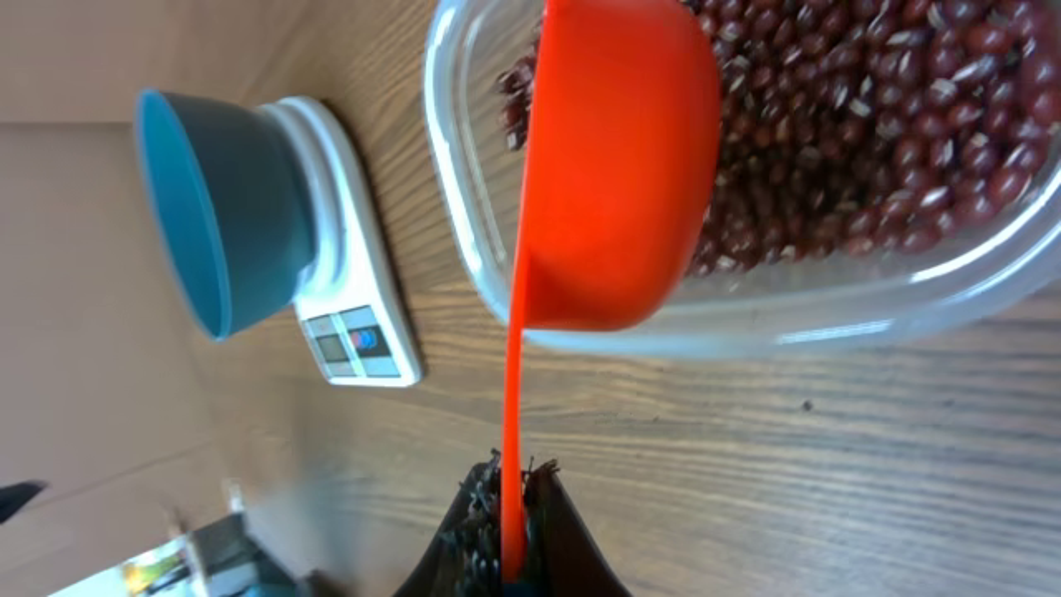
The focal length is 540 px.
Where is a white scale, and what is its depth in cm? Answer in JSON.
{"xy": [348, 299], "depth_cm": 38.6}
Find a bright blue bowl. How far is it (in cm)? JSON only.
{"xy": [222, 174], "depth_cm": 30.1}
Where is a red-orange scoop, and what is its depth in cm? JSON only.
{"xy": [627, 93], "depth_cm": 8.9}
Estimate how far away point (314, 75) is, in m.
0.393
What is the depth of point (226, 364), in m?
0.834
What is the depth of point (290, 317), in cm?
55.9
